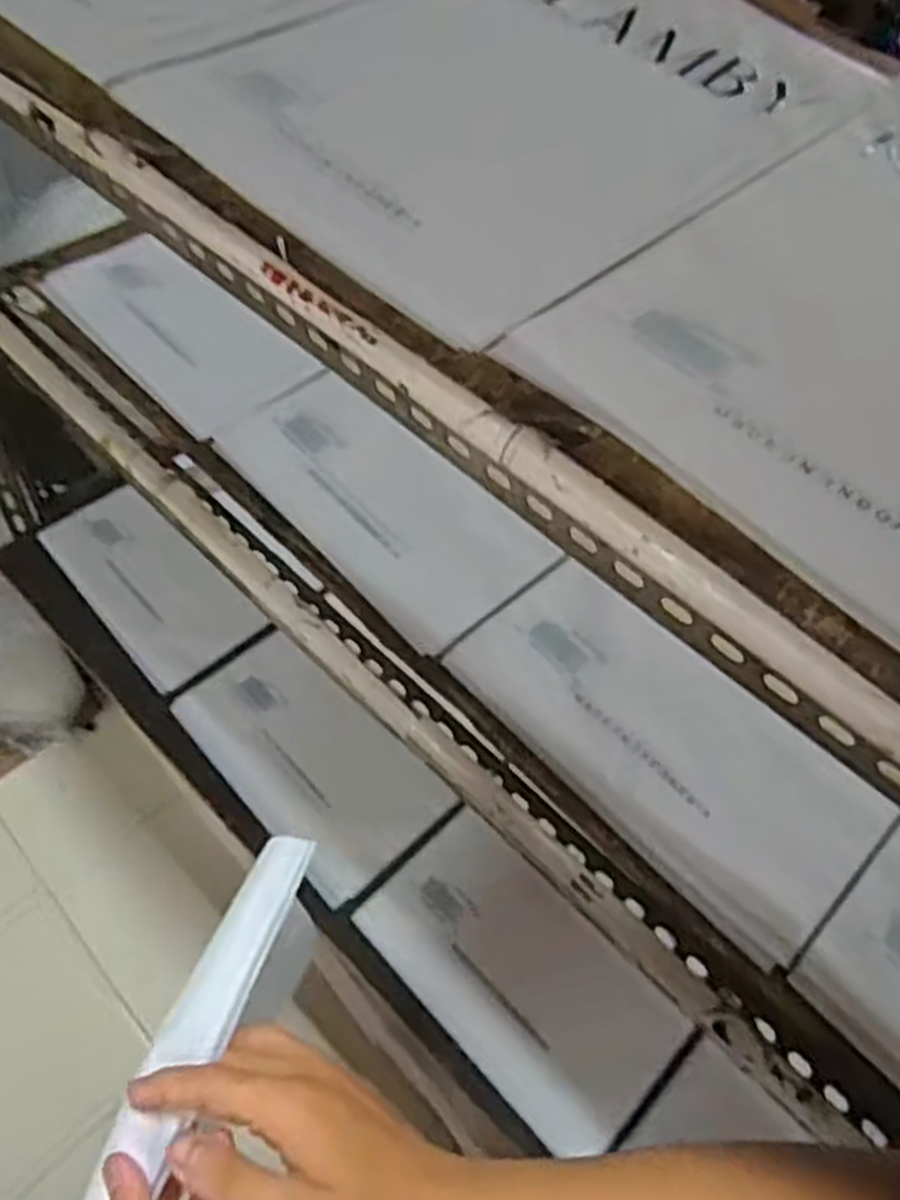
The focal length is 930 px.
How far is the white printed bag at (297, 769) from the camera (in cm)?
106.1
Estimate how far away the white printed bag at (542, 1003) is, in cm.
93.5
